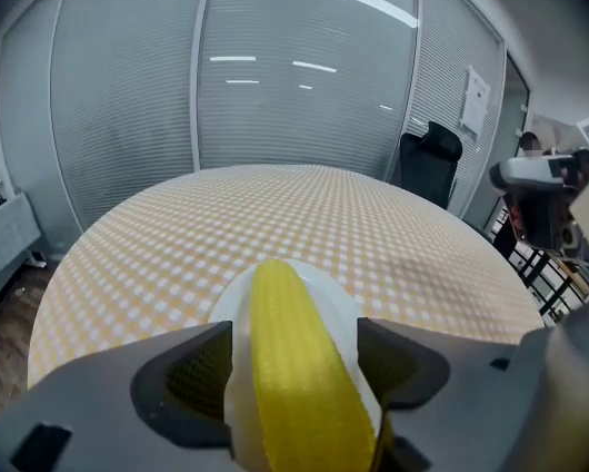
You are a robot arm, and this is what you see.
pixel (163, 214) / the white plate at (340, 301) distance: 33 centimeters
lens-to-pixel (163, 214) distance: 27 centimeters
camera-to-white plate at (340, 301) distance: 15 centimeters
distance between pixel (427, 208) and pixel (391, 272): 42 centimeters
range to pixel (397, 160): 82 centimeters
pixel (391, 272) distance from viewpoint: 21 centimeters
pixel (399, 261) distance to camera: 23 centimeters
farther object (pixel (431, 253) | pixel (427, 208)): pixel (427, 208)
